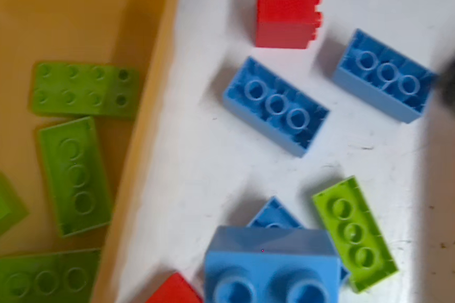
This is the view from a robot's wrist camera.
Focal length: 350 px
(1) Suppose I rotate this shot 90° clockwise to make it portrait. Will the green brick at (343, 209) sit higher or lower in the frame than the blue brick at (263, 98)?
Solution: lower
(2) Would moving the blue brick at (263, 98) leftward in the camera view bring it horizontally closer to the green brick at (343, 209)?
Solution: no
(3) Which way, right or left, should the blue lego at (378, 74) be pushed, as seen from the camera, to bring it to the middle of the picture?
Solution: left
